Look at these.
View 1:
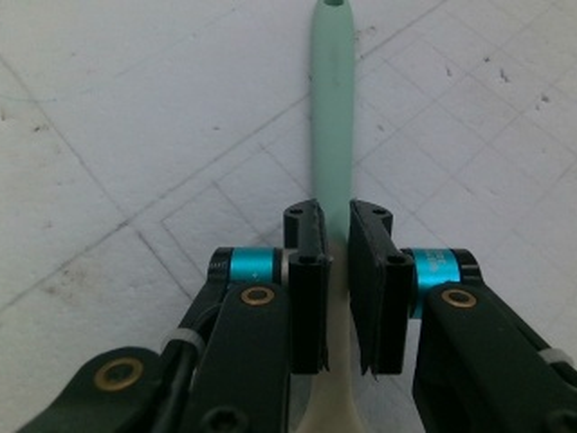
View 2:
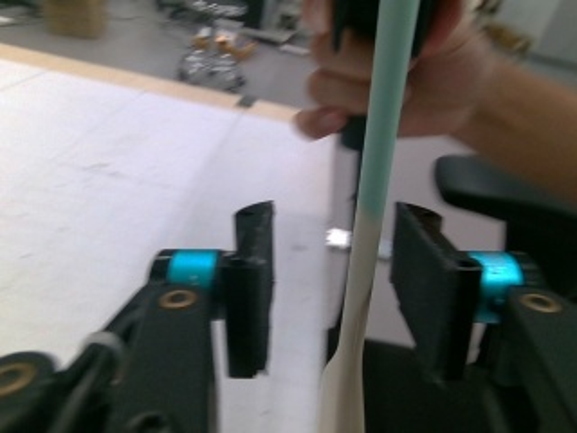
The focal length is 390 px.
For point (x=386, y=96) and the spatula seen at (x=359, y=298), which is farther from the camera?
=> the spatula seen at (x=359, y=298)
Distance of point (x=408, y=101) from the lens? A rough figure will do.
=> roughly 8 inches
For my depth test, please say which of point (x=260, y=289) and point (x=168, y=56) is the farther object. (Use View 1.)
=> point (x=168, y=56)
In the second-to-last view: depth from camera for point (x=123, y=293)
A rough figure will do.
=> roughly 4 inches
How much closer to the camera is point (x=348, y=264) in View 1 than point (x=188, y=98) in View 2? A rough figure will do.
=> 16 inches
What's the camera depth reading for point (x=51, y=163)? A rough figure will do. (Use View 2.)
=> roughly 13 inches
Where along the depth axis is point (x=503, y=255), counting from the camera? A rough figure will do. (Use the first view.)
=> roughly 5 inches
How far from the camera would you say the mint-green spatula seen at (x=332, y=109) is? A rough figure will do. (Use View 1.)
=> roughly 5 inches
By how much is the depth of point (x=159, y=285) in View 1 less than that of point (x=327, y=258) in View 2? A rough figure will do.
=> 8 inches
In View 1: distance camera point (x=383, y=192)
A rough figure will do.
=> roughly 5 inches
